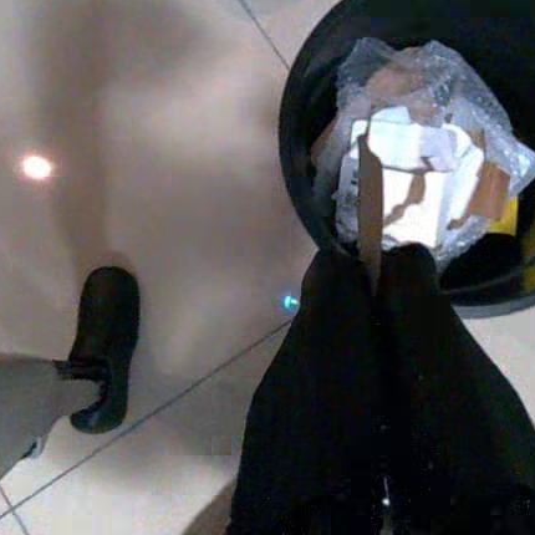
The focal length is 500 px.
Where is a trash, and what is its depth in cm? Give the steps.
Position in the image: (423, 112)
Opposite edges: (337, 78), (481, 236)
Size in the image = sqrt((481 - 337)**2 + (236 - 78)**2) = 214 px
Actual size ~ 18.1 cm
Distance = focal length * actual size / size in the image = 500 * 18.1 / 214 = 42.3 cm
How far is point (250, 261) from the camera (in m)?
0.594
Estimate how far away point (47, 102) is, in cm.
60.1
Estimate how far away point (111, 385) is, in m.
0.531
